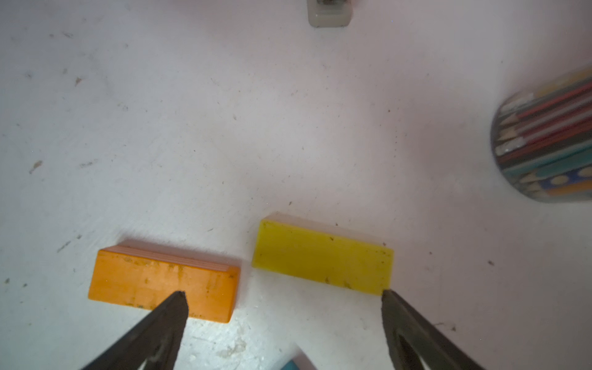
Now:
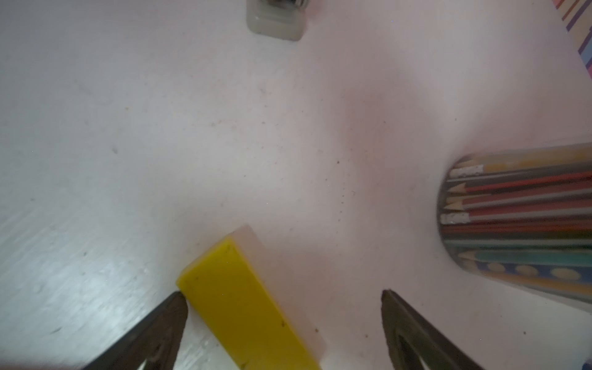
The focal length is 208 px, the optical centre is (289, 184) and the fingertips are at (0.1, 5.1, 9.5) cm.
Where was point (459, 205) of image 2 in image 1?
[512, 132]
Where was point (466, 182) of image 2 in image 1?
[516, 112]
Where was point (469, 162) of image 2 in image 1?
[519, 95]
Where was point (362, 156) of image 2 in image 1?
[410, 104]
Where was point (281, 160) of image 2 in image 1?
[343, 113]
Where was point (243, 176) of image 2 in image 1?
[315, 127]
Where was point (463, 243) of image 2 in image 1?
[522, 166]
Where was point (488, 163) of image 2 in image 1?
[539, 90]
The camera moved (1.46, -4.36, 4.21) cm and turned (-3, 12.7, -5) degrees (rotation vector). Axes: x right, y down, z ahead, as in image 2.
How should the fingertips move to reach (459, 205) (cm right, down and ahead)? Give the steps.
Same point in image 1: (512, 132)
Lens distortion: small, but non-square pixels can throw off triangulation
Estimated depth: about 13.6 cm
Right of the camera = (x - centre x) * depth / focal length = (459 - 289) * 13.6 / 208 = 11.1 cm
Down from the camera = (y - centre y) * depth / focal length = (205 - 184) * 13.6 / 208 = 1.4 cm
Offset = (right, down, depth) - fingertips = (11.1, 1.4, 13.6) - (0.1, 5.1, 9.5) = (11.0, -3.7, 4.1) cm
Between the fingers? no
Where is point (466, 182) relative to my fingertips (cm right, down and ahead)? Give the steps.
Same point in image 1: (516, 112)
Lens distortion: small, but non-square pixels can throw off triangulation
Estimated depth: about 13.7 cm
Right of the camera = (x - centre x) * depth / focal length = (466 - 289) * 13.7 / 208 = 11.7 cm
Down from the camera = (y - centre y) * depth / focal length = (182 - 184) * 13.7 / 208 = -0.1 cm
Offset = (right, down, depth) - fingertips = (11.7, -0.1, 13.7) - (0.1, 5.1, 9.5) = (11.6, -5.2, 4.2) cm
Between the fingers? no
